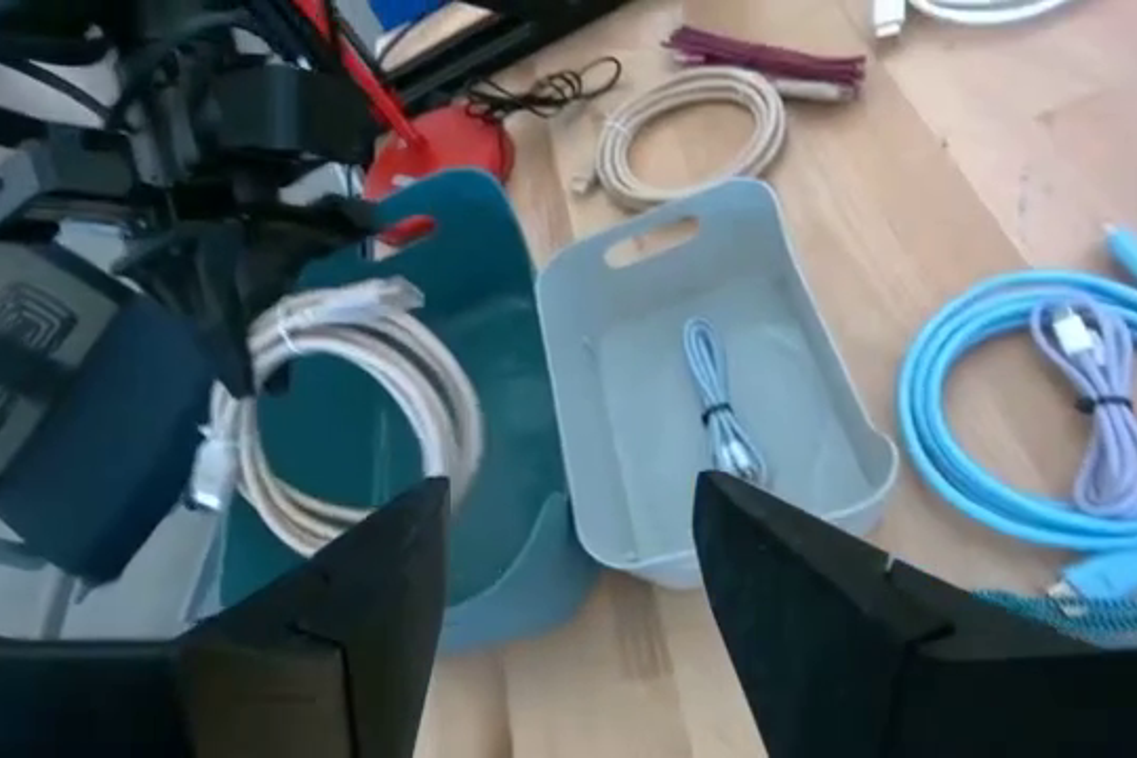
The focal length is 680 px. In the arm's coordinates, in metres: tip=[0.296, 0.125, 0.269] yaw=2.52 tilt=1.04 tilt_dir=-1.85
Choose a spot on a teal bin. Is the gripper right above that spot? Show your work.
Teal bin: pixel (462, 276)
Where the gripper would land: (824, 716)
Gap right in the image ~ -0.168 m
Gap up in the image ~ 0.293 m
Image right, in the arm's axes = (cos(yaw), sin(yaw)) = (cos(2.52), sin(2.52)) = (-0.813, 0.582)
Image up, in the arm's axes = (-sin(yaw), cos(yaw)) = (-0.582, -0.813)
Move = gap right * image right + gap up * image up = -0.168 * (-0.813, 0.582) + 0.293 * (-0.582, -0.813) = (-0.034, -0.336) m
New position = tip + move = (0.296, 0.125) + (-0.034, -0.336) = (0.262, -0.211) m
Length of the move = sqrt((-0.034)**2 + (-0.336)**2) = 0.338 m
Lined up (within 0.02 m)? 0.338 >= 0.02, so no
